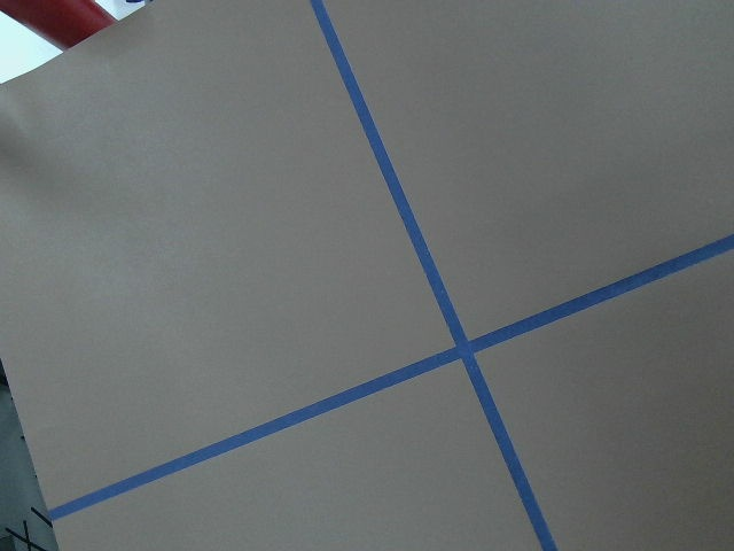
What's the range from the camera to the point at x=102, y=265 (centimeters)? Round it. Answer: 48 cm.
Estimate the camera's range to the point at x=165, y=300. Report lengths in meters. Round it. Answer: 0.47 m.
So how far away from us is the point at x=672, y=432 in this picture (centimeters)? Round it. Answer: 38 cm.
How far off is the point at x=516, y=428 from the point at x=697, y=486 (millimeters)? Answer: 130 mm.
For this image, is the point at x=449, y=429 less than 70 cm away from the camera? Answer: Yes.
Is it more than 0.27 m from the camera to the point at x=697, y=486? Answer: Yes.
